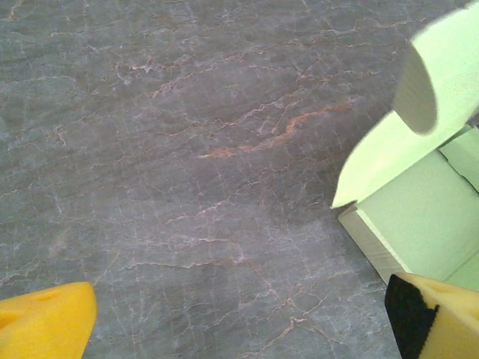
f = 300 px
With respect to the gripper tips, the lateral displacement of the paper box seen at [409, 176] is 17.2 centimeters to the right.
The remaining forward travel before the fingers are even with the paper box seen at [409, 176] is 20.1 centimeters.
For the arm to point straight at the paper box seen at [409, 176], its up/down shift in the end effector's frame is 5.3 centimeters down.
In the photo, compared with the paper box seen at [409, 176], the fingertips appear lower.
